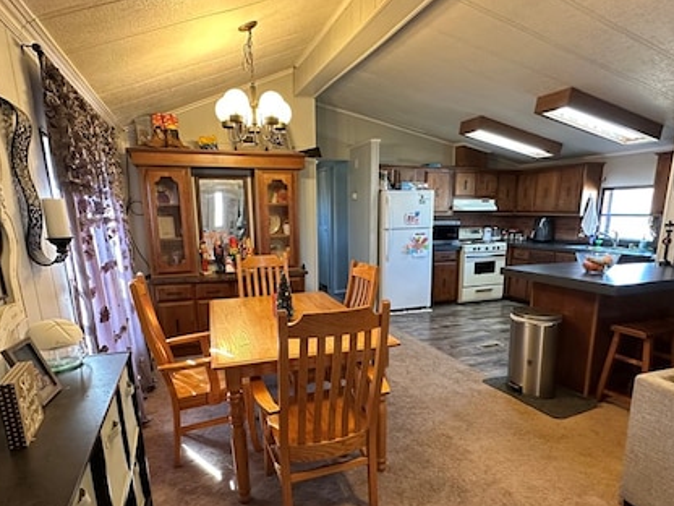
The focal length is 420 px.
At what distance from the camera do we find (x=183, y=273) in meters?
3.92

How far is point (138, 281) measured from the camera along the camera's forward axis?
217 cm

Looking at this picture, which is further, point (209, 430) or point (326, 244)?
point (326, 244)

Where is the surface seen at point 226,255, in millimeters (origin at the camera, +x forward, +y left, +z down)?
(4082, 1073, 56)

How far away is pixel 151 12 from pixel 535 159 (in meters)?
5.83

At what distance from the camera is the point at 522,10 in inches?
111

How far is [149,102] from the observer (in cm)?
369

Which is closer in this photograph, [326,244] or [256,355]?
[256,355]

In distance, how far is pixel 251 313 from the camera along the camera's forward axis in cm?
255

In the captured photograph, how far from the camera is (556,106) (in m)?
3.78

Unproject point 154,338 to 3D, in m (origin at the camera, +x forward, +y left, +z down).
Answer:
(2.08, 0.92, 0.44)

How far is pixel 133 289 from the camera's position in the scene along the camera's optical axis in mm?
2115

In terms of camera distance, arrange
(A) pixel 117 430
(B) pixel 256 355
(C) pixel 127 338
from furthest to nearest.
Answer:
(C) pixel 127 338 > (B) pixel 256 355 > (A) pixel 117 430

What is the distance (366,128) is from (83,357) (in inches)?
219

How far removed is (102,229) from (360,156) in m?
3.75

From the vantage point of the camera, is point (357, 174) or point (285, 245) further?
point (357, 174)

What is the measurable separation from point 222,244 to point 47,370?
292 centimetres

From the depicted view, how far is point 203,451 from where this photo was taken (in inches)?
92.5

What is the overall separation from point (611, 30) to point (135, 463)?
3.52 m

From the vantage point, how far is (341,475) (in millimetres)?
2106

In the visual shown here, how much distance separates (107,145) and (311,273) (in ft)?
7.71

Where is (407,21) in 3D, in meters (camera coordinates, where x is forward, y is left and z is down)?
(2.95, -0.47, -1.48)

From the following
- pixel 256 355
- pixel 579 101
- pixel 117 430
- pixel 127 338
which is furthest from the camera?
pixel 579 101
